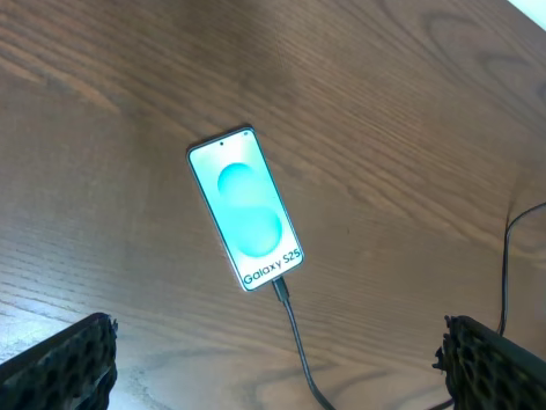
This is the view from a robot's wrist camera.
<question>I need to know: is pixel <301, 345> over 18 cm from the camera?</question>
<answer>Yes</answer>
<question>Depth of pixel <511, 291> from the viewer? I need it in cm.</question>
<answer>53.1 cm</answer>
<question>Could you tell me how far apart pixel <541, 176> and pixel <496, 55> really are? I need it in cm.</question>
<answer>19.7 cm</answer>
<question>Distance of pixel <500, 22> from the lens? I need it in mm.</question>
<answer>522 mm</answer>
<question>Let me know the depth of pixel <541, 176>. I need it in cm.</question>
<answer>56.1 cm</answer>
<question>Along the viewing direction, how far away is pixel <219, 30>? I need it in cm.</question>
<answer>35.6 cm</answer>
